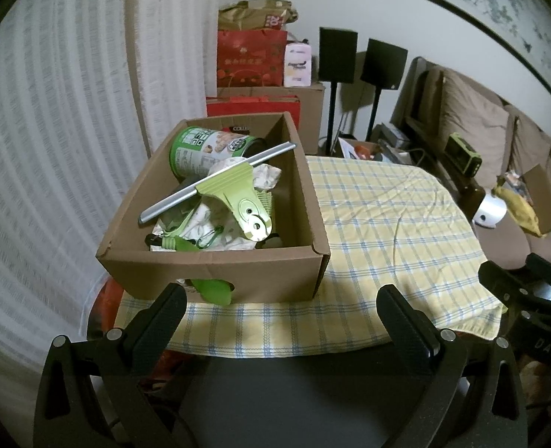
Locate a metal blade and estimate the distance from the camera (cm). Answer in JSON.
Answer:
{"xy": [231, 190], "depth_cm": 25.2}

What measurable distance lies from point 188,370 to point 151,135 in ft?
1.264

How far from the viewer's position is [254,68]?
24.35 inches

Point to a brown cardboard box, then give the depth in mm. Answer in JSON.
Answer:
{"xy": [268, 278], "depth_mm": 207}

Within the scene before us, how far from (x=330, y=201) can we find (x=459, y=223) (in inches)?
11.08

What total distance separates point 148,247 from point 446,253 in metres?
0.452

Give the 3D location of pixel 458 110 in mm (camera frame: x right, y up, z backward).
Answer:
(819, 506, -681)

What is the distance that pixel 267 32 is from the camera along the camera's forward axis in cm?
53.6

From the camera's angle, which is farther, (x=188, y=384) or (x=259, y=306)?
(x=259, y=306)

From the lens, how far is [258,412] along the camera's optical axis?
165mm

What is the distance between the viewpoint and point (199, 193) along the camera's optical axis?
0.255 meters

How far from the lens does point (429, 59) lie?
761mm

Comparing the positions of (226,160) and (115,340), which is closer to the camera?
(115,340)

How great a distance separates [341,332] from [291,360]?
62mm

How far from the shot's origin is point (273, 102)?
61.2cm

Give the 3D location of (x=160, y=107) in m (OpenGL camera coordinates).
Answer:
(-0.215, 0.214, -0.346)

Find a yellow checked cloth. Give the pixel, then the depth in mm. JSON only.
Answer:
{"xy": [387, 233], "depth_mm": 332}

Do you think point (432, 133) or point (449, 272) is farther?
point (432, 133)

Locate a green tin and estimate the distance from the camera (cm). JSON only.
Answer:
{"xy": [209, 151], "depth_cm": 31.9}

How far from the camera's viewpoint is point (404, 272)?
28.0cm

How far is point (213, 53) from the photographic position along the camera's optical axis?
558mm
